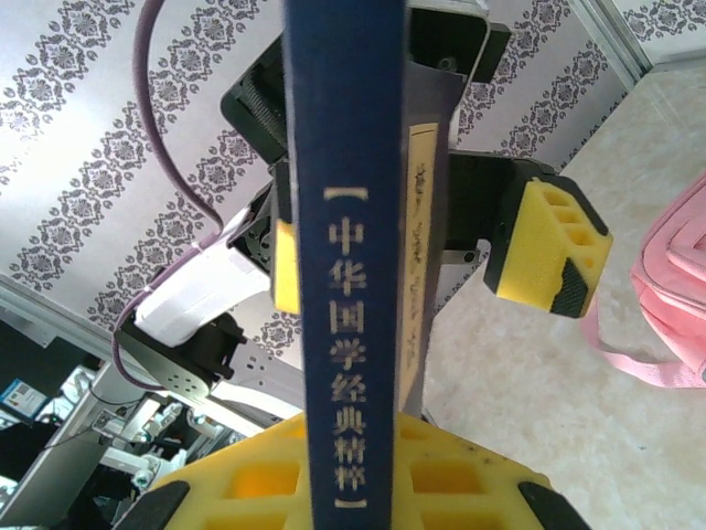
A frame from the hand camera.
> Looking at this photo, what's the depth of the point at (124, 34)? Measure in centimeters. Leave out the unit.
64.7
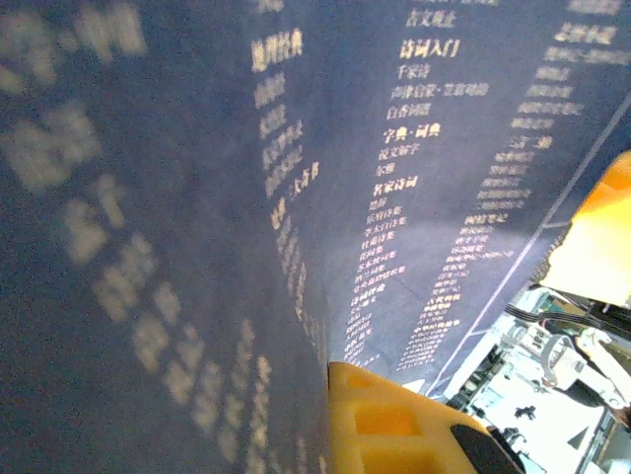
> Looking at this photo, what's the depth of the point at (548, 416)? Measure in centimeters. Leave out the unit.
264.7
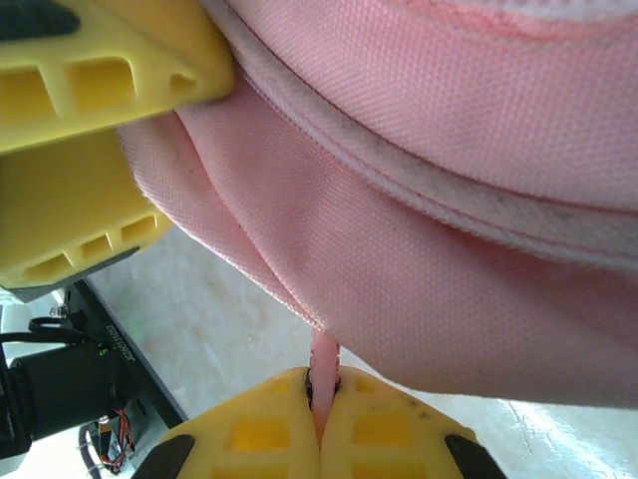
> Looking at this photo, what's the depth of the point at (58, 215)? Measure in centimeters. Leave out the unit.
9.6
